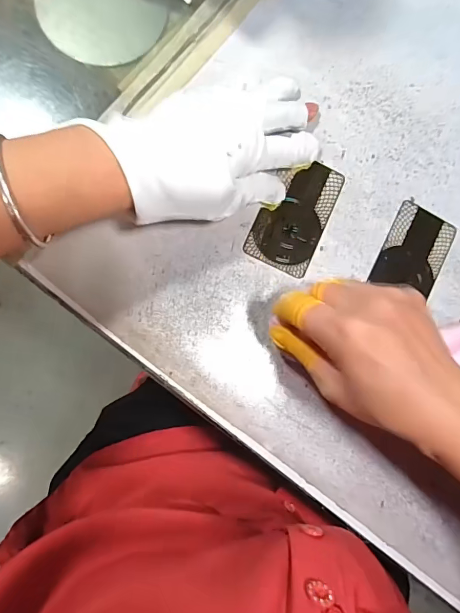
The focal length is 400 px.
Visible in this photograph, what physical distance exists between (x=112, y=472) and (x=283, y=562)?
212mm

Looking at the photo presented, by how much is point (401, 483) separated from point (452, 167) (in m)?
0.243

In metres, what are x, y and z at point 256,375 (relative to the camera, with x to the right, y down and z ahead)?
(0.019, 0.048, 0.281)

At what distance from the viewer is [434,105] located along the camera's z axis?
1.051ft

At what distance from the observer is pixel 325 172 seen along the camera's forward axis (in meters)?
0.302

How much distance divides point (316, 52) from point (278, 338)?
0.731 ft

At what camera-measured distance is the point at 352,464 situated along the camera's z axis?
0.940 feet

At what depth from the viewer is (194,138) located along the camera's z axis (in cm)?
23.4

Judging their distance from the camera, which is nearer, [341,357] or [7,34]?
[341,357]

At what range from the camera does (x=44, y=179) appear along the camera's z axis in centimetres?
19.5

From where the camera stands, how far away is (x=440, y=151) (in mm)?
318

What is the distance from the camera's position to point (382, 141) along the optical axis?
311 millimetres

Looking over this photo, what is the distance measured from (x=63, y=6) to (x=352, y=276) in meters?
0.294

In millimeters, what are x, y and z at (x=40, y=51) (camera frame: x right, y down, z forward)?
(-136, -183, 290)

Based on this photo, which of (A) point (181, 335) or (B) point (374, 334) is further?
(A) point (181, 335)

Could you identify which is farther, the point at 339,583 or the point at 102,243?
the point at 102,243

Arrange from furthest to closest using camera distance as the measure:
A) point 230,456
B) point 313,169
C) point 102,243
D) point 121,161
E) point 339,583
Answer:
point 230,456
point 313,169
point 102,243
point 121,161
point 339,583

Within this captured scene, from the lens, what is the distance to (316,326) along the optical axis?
214 mm

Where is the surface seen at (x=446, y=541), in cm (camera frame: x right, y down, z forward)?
(15.5, 16.9, 29.1)

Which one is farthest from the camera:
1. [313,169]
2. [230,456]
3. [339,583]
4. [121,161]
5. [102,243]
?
[230,456]

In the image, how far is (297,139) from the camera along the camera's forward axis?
28.5 cm

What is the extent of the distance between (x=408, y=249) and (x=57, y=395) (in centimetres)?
94.2

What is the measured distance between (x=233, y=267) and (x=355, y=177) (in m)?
0.117
